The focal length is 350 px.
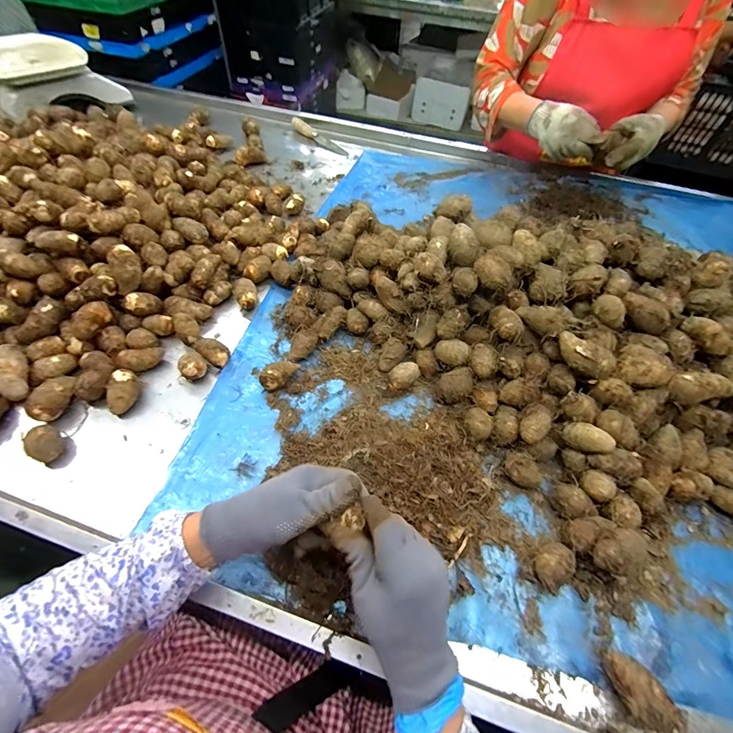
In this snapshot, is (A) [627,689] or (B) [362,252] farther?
(B) [362,252]

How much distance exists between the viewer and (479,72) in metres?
0.78

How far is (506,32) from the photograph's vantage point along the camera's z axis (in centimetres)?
72.6

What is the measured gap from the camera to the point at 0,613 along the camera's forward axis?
10.86 inches

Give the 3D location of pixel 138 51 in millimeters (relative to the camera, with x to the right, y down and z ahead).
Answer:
(-830, -1146, 1290)

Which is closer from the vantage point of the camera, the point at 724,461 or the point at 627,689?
the point at 627,689

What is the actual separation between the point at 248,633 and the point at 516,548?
1.108 feet

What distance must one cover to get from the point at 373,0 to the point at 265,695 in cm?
301.7

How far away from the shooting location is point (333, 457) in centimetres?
43.5

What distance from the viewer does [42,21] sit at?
1255 mm

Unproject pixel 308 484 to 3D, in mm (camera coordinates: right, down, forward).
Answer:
(-52, 106, 319)

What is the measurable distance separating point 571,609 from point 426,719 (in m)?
0.22

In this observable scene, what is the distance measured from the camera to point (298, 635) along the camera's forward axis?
0.34m

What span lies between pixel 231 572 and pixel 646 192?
1.14m

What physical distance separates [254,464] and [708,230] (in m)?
1.04

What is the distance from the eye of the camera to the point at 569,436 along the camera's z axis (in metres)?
0.44

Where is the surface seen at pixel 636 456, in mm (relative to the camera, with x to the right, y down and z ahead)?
(313, 105, 412)

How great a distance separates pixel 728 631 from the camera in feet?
1.22

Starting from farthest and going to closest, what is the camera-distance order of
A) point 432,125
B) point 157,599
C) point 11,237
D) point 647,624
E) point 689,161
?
point 432,125
point 689,161
point 11,237
point 647,624
point 157,599

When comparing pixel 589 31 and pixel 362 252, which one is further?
pixel 589 31

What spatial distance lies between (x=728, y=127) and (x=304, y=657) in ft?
6.81

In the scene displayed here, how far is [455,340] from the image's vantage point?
50.2cm

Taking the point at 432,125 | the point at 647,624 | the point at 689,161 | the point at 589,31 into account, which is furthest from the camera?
the point at 432,125
